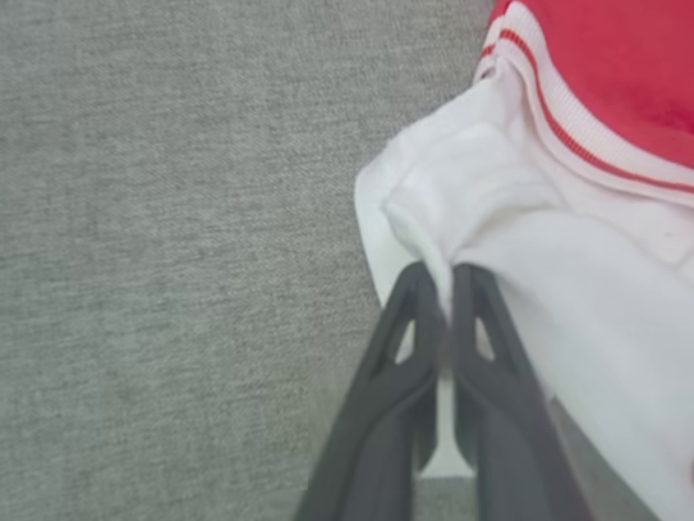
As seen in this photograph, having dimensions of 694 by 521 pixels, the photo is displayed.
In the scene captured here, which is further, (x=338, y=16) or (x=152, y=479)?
(x=338, y=16)

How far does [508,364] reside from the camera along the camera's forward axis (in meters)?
0.079

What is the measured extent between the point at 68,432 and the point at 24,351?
2.0cm

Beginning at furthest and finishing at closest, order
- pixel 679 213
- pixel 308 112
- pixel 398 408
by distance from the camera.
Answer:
1. pixel 308 112
2. pixel 679 213
3. pixel 398 408

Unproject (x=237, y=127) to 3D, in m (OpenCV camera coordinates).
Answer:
(-0.027, -0.033, 0.161)

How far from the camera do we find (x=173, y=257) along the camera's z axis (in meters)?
0.154

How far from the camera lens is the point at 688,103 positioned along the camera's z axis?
15.2cm

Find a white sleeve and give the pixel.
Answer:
[601,268]

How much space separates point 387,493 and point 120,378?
9.8 centimetres

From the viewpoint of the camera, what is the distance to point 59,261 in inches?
6.08

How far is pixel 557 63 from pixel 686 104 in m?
0.037

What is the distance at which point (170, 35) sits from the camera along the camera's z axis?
6.65 inches

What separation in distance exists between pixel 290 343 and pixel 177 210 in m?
0.042

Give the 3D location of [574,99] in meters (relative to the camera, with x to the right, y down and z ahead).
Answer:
(0.059, -0.042, 0.154)

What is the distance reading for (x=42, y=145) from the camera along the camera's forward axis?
0.162 meters

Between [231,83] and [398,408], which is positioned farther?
[231,83]

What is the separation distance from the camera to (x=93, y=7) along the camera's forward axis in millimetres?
173

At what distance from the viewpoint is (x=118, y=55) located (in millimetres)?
168
